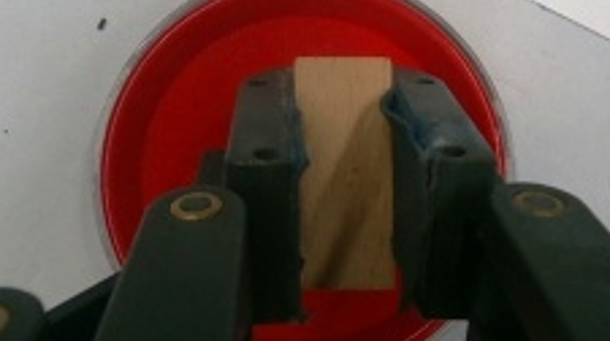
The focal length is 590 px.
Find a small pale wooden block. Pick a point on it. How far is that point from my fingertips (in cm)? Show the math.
Where the fingertips would meet: pixel (332, 131), depth ≈ 10.8 cm
Small pale wooden block: pixel (348, 169), depth ≈ 10.0 cm
Ahead = object depth - fingertip depth = 10.0 - 10.8 = -0.8 cm
Right of the fingertips ≈ 0.2 cm
Down from the fingertips ≈ 0.7 cm
Distance = √(ahead² + right² + down²) = √((-0.8)² + 0.2² + 0.7²) = 1.1 cm
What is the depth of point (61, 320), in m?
0.070
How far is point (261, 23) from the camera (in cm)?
11.2
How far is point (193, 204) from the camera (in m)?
0.079
